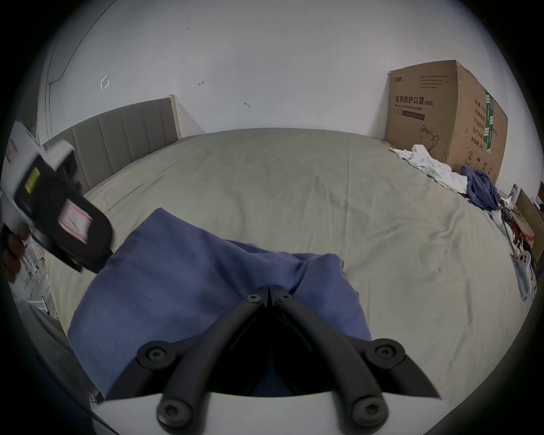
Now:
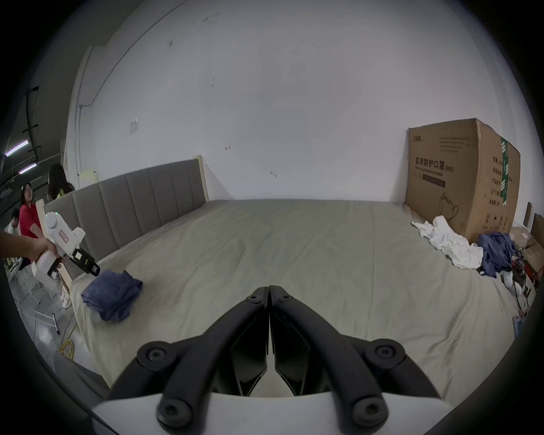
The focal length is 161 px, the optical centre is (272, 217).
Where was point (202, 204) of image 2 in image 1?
[174, 141]
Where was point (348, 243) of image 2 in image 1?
[321, 149]
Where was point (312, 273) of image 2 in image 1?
[280, 163]
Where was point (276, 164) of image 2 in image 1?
[250, 95]
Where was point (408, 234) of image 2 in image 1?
[386, 154]
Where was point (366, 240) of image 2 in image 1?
[340, 149]
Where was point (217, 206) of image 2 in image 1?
[189, 140]
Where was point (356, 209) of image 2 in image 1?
[332, 135]
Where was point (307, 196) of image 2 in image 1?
[282, 126]
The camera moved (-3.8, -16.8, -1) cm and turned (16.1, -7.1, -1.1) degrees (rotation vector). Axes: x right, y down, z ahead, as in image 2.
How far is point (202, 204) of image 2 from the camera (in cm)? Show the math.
Match in image 1: (174, 141)
Lens distortion: too large to triangulate
Depth ≈ 120.7 cm
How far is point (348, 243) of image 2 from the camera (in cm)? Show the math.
Match in image 1: (321, 149)
Lens distortion: too large to triangulate
Depth ≈ 50.7 cm
